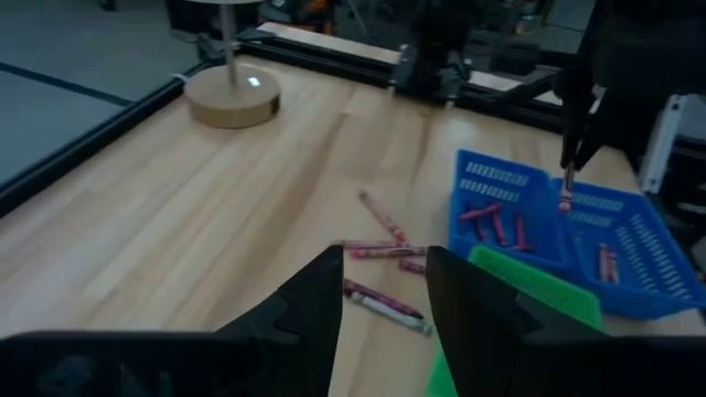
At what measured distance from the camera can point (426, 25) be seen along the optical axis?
1.832ft

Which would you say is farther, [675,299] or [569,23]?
[569,23]

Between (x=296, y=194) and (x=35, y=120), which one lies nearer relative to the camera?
(x=296, y=194)

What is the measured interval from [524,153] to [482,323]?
554mm

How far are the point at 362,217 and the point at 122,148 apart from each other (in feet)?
1.062

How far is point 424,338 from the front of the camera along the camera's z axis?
1.059 ft

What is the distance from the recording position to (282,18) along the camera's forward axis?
79.58 inches

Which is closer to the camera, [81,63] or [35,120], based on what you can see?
[35,120]

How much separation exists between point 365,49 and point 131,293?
2.156 feet

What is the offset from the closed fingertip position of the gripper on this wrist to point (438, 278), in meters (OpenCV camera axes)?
(0.012, 0.001, -0.016)

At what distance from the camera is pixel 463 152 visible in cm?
44.1

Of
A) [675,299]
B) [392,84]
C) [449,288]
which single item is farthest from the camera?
[392,84]

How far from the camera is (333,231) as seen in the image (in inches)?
15.77

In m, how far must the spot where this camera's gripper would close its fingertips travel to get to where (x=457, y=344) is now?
0.033

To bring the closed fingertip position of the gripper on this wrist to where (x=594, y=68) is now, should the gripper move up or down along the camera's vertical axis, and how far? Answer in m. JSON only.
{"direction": "up", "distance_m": 0.110}

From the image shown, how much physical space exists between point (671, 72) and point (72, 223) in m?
0.517

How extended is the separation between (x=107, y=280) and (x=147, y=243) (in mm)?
49

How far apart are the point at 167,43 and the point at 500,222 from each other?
292.3 centimetres

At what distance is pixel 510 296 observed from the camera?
7.2 cm

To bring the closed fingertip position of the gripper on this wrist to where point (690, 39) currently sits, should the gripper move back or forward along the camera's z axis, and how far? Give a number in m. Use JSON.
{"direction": "forward", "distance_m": 0.096}

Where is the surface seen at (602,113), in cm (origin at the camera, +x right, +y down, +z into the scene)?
(20.5, -7.4, 29.3)

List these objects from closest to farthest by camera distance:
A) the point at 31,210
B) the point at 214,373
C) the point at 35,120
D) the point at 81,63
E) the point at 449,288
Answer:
the point at 214,373 < the point at 449,288 < the point at 31,210 < the point at 35,120 < the point at 81,63

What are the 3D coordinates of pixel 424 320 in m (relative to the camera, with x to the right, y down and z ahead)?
(0.064, 0.111, 0.334)

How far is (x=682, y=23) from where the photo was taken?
0.718 ft

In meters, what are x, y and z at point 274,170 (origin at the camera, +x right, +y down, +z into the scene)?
(-0.105, -0.041, 0.461)

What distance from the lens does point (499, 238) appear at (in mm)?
413

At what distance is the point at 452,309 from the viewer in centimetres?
8.5
